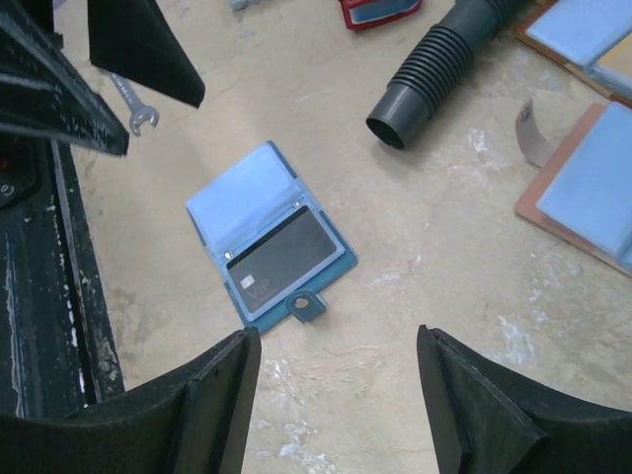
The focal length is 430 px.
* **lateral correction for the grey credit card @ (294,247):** left: 3.5 cm
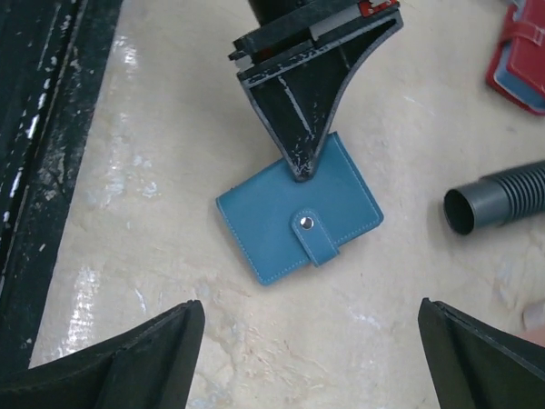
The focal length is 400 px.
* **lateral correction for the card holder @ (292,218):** left: 1.4 cm
